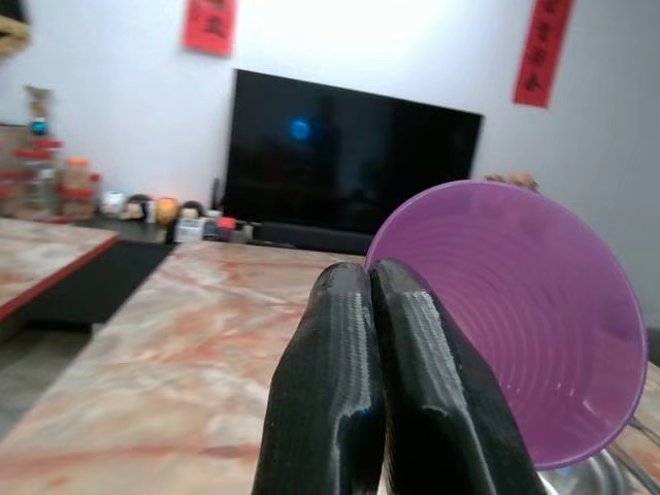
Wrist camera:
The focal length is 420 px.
Q1. How far away does the cup located at (515, 320) sit from the point where this was shot? Reply in plain English.
A1. Approximately 14.4 cm.

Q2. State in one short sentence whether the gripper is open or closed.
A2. The gripper is closed.

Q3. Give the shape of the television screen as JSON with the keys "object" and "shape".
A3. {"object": "television screen", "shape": "rectangular"}

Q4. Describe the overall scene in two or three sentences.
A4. A black gripper is in the foreground over a table with a marbled pink and cream surface, next to a tilted purple container with a round open rim. Behind the table, a large dark television screen stands in front of a pale wall, with small items and jars to its left. Two red paper banners with dark writing hang on the wall.

